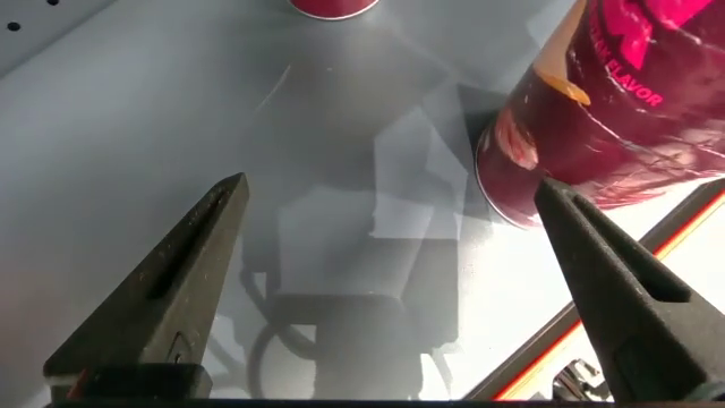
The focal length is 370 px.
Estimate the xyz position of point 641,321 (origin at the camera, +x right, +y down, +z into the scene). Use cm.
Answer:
(5.8, 2.3, 7.6)

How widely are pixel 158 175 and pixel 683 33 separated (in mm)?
205

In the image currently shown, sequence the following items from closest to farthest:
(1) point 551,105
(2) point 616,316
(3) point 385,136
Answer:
(2) point 616,316 < (1) point 551,105 < (3) point 385,136

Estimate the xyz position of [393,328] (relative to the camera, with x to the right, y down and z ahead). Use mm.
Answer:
(15, 54, 167)

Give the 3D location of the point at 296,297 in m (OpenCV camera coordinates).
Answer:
(-0.030, 0.041, 0.172)

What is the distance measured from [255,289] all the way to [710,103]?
0.550ft

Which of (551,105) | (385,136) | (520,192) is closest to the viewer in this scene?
(551,105)

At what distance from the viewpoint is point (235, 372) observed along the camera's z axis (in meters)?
0.17

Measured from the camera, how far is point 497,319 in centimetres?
16.6

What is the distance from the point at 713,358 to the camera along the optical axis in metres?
0.06

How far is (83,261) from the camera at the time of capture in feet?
0.59

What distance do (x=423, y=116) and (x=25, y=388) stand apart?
0.755 ft

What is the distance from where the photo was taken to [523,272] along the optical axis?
170 mm

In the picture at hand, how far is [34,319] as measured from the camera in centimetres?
17.6

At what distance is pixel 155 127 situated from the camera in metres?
0.19

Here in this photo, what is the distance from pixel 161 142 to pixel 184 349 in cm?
14.5

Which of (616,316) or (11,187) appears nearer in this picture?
(616,316)

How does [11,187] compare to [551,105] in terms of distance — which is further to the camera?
[11,187]

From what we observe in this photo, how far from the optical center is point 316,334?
0.552 feet

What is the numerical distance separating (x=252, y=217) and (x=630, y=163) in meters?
0.15

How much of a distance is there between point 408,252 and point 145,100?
16.2 centimetres

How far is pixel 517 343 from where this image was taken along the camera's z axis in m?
0.16

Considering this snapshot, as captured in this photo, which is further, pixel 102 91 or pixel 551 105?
pixel 102 91
